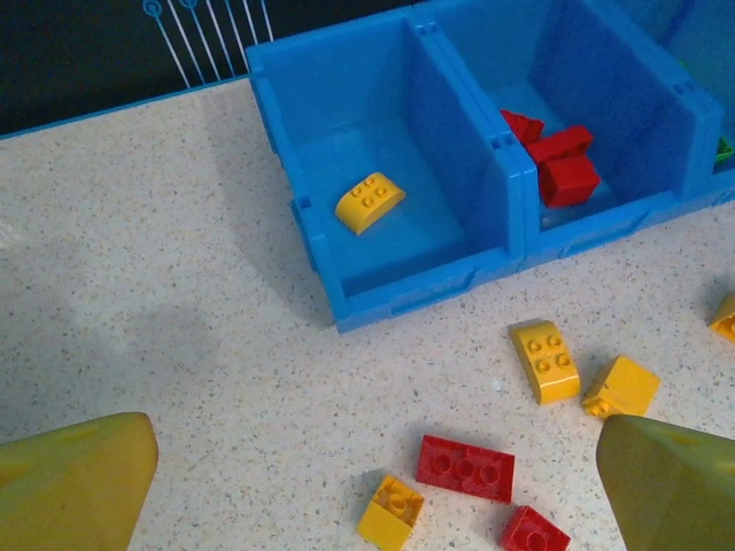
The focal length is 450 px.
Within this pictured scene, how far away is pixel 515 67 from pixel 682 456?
0.483 m

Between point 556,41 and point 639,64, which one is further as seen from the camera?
point 556,41

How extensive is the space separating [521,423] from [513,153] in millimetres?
199

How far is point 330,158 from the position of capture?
1.497 ft

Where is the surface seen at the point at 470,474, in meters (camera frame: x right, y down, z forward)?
(0.071, 0.138, 0.306)

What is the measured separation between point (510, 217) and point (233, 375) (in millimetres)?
248

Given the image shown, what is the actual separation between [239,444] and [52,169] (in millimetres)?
365

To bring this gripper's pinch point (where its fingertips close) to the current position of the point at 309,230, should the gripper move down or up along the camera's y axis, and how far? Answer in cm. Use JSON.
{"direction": "up", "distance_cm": 6.3}

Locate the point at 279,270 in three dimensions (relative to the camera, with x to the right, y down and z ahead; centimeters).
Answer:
(-7.9, -0.4, 40.5)

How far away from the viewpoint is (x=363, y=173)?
447 millimetres

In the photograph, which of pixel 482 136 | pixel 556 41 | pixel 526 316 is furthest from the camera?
pixel 556 41

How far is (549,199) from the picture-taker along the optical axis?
0.410 m

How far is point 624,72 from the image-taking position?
0.368 m

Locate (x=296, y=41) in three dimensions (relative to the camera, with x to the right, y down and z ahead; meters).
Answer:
(-0.060, -0.198, 0.377)

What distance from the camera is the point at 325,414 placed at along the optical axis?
346 millimetres

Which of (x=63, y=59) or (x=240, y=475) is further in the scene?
(x=63, y=59)

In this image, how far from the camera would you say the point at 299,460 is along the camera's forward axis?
1.088ft

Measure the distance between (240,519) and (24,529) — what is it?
293mm

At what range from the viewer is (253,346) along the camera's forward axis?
0.374 meters

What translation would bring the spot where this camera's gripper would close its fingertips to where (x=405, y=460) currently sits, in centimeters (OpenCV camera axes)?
(2.7, 10.3, 23.5)

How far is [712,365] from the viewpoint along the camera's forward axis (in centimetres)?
35.0

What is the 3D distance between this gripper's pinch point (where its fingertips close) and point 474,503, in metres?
0.265

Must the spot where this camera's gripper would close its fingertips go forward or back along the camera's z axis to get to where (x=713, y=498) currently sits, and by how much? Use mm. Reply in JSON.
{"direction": "back", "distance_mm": 30}

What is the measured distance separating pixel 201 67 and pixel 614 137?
452 millimetres

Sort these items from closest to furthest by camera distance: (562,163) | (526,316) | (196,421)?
(196,421), (526,316), (562,163)

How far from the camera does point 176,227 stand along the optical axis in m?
0.430

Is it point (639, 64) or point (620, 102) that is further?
point (620, 102)
